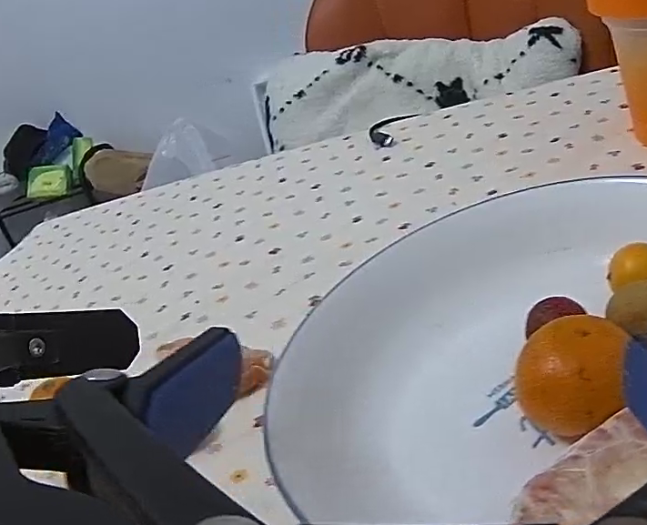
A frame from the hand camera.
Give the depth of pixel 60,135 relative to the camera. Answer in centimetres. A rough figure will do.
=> Roughly 196 centimetres.
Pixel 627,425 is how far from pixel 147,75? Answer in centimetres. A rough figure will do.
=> Roughly 191 centimetres.
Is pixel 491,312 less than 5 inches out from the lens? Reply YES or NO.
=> NO.
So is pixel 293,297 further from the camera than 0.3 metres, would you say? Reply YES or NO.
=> YES.
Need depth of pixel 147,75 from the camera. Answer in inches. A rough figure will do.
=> Roughly 75 inches.
